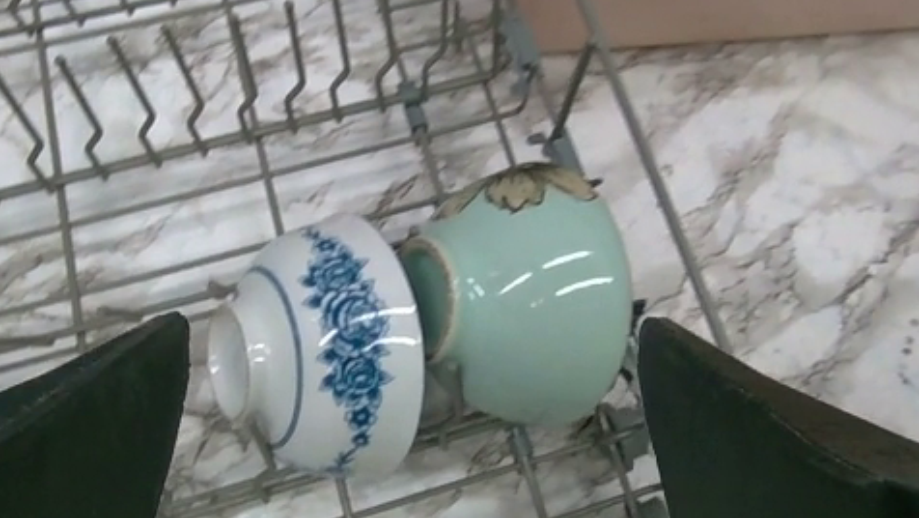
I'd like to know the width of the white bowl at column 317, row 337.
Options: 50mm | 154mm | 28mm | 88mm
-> 88mm
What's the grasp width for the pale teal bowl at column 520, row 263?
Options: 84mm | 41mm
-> 84mm
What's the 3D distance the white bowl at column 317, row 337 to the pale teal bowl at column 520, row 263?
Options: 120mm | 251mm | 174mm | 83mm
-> 83mm
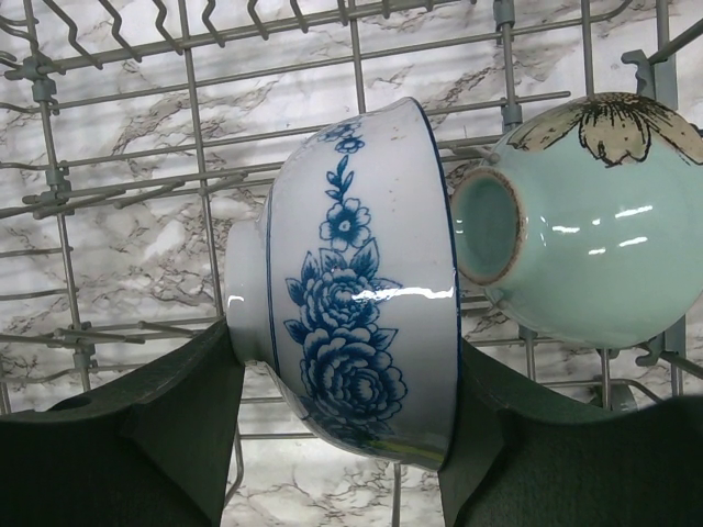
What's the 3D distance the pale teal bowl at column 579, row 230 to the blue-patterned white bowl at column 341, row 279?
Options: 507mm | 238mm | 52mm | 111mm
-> 111mm
